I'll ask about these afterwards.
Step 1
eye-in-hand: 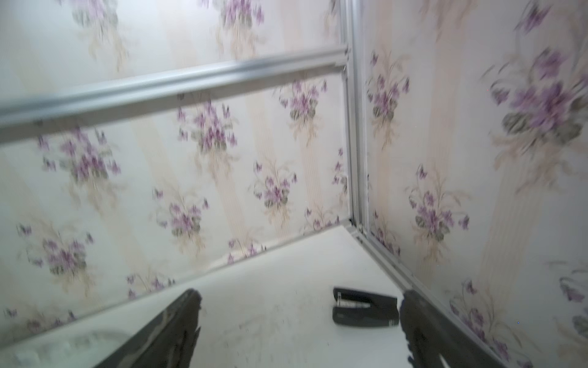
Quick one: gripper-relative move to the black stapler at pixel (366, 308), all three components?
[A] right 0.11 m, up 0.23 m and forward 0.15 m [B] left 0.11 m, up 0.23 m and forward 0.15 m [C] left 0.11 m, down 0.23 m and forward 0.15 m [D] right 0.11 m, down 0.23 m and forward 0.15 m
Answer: D
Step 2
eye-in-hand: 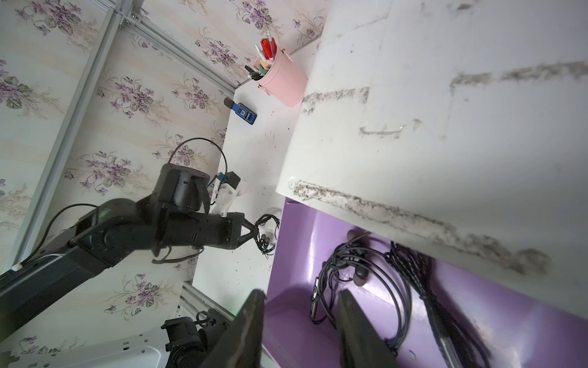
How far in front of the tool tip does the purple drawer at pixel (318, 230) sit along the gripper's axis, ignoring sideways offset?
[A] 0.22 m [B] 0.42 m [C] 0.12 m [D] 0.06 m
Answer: C
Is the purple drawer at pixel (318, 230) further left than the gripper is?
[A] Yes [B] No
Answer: B
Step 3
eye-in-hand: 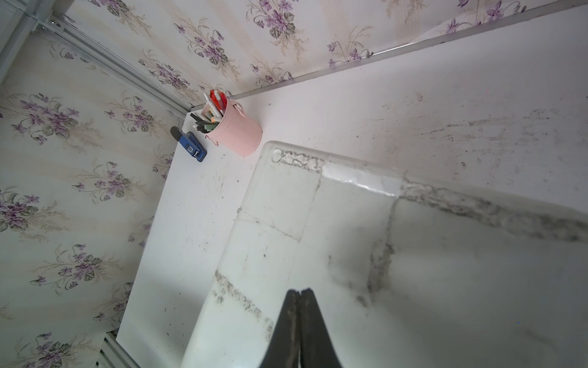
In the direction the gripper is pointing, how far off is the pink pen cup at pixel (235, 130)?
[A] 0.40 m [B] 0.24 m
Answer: A
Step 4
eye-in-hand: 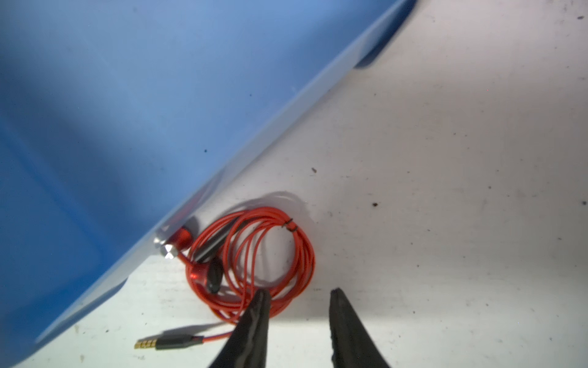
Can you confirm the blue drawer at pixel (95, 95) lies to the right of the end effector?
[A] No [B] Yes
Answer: A
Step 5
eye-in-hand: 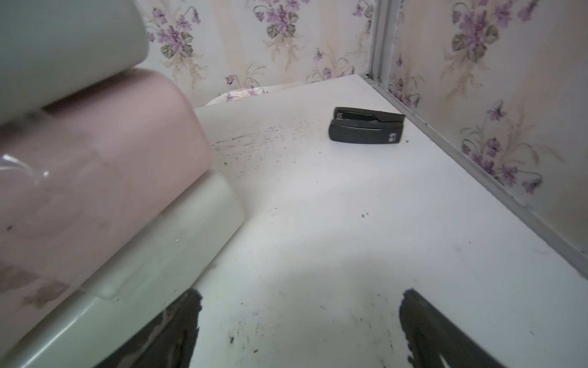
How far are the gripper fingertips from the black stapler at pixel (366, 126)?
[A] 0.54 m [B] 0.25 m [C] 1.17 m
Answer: B
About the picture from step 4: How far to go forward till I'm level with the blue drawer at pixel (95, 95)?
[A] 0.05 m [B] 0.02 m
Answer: A
